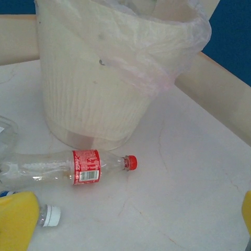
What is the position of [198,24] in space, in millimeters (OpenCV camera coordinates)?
(103, -142, 281)

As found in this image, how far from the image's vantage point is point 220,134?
62.7 cm

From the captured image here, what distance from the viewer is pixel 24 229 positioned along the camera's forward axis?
0.09 m

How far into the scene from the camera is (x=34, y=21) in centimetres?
54.3

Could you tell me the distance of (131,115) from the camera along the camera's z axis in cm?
38.5

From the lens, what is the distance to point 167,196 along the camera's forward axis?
0.43 m

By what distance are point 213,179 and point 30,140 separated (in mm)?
429

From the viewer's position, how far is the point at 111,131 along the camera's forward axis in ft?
1.32

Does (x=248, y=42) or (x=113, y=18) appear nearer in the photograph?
(x=113, y=18)

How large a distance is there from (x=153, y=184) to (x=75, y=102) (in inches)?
9.41

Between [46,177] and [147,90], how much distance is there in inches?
8.77

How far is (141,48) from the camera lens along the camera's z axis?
24.3cm

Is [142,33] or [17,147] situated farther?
[17,147]

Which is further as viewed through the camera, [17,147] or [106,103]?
[17,147]

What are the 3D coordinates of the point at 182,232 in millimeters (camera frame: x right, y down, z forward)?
(110, 205, 387)

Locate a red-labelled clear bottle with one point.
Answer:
[73, 167]

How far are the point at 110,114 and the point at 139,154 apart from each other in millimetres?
166

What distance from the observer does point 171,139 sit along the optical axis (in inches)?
21.54
